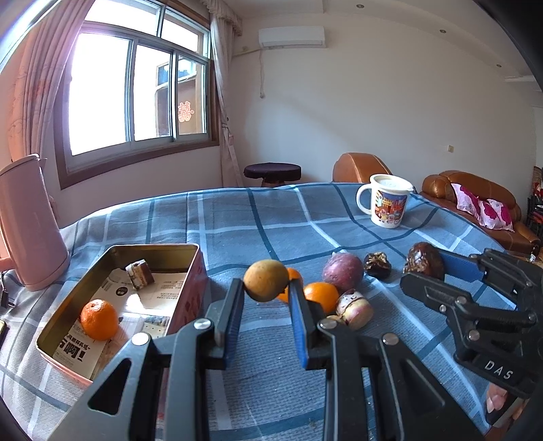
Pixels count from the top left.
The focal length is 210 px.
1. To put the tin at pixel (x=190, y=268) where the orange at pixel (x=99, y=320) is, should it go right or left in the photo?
left
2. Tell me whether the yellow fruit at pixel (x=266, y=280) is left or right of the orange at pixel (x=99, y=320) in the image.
right
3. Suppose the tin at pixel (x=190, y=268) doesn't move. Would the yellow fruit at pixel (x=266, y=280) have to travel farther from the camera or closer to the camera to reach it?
farther
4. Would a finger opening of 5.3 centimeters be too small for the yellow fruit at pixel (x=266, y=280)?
no
